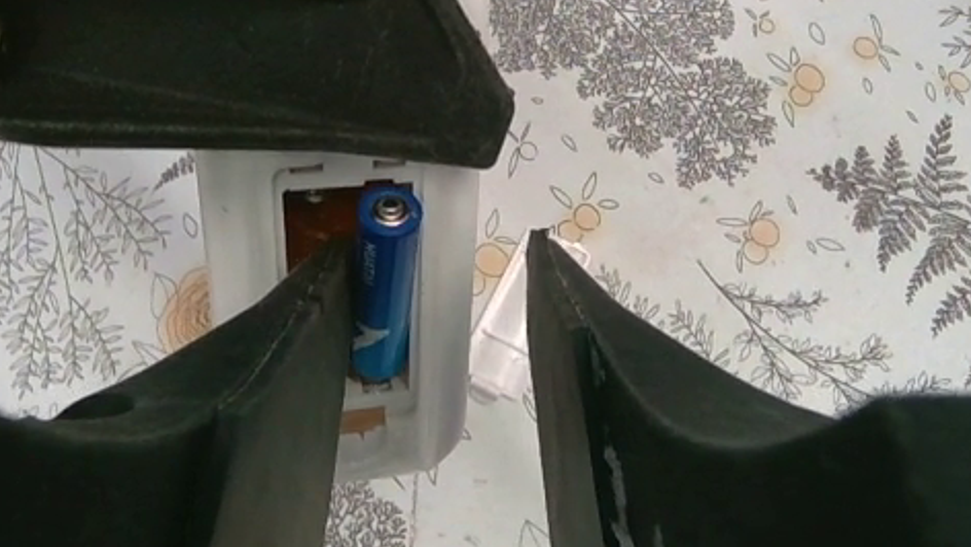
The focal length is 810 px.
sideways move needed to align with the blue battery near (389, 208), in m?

Left by 0.008 meters

